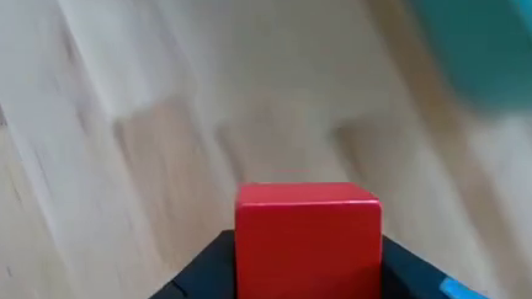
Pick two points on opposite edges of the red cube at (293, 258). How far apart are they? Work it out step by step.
Real size ≈ 3.0 cm
Edge pixels: (237, 258), (381, 258)
Size in pixels = 381 − 237 = 144 px
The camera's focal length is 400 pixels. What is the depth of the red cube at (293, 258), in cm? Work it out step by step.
Depth = focal length × real size ÷ size in pixels = 400 × 3.0 ÷ 144 = 8.3 cm
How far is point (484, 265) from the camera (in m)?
0.188
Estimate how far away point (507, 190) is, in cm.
19.1
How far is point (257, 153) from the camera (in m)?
0.190
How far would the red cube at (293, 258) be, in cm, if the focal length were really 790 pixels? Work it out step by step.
Depth = focal length × real size ÷ size in pixels = 790 × 3.0 ÷ 144 = 16.5 cm
